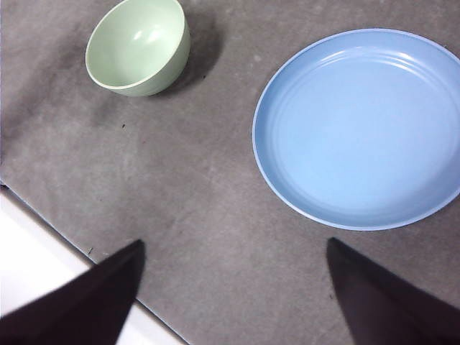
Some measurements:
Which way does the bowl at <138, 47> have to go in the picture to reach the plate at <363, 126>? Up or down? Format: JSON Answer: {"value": "down"}
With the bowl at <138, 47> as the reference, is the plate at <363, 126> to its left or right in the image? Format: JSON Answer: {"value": "right"}
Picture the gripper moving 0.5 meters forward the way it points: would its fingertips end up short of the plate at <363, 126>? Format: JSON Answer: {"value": false}
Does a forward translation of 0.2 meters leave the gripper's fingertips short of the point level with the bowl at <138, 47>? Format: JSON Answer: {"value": true}
